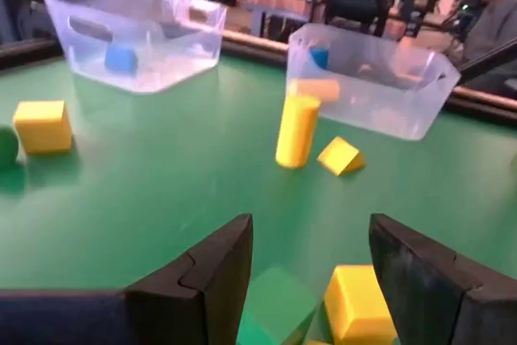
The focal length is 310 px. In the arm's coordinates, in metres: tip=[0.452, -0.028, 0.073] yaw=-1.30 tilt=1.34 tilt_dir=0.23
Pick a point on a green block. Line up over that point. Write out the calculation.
Green block: pixel (280, 302)
Where the gripper would land: (290, 312)
Gap right in the picture ≈ -0.004 m
Gap up in the picture ≈ 0.005 m
Picture right, in the arm's axes = (cos(yaw), sin(yaw)) = (cos(-1.30), sin(-1.30)) = (0.267, -0.964)
Picture up, in the arm's axes = (-sin(yaw), cos(yaw)) = (0.964, 0.267)
Move = gap right × picture right + gap up × picture up = -0.004 × (0.267, -0.964) + 0.005 × (0.964, 0.267) = (0.004, 0.005) m
Goal = tip + move = (0.452, -0.028) + (0.004, 0.005) = (0.456, -0.023) m
Length of the move = √(0.004² + 0.005²) = 0.006 m
Lined up to begin with (within 0.02 m)? 0.006 < 0.02, so yes
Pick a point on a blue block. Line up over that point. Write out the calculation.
Blue block: pixel (122, 57)
Where the gripper would land: (290, 312)
Gap right in the picture ≈ -0.189 m
Gap up in the picture ≈ 0.276 m
Picture right, in the arm's axes = (cos(yaw), sin(yaw)) = (cos(-1.30), sin(-1.30)) = (0.267, -0.964)
Picture up, in the arm's axes = (-sin(yaw), cos(yaw)) = (0.964, 0.267)
Move = gap right × picture right + gap up × picture up = -0.189 × (0.267, -0.964) + 0.276 × (0.964, 0.267) = (0.216, 0.256) m
Goal = tip + move = (0.452, -0.028) + (0.216, 0.256) = (0.668, 0.228) m
Length of the move = √(0.216² + 0.256²) = 0.335 m
Lined up to begin with (within 0.02 m)? 0.335 ≥ 0.02, so no
